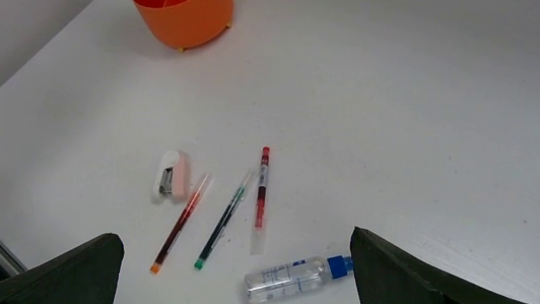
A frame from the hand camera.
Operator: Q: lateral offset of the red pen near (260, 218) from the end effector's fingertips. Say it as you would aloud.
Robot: two centimetres right
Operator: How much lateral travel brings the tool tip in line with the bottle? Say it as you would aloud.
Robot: six centimetres right
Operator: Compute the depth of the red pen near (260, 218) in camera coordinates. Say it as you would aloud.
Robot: forty-eight centimetres
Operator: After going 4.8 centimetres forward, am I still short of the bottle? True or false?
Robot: true
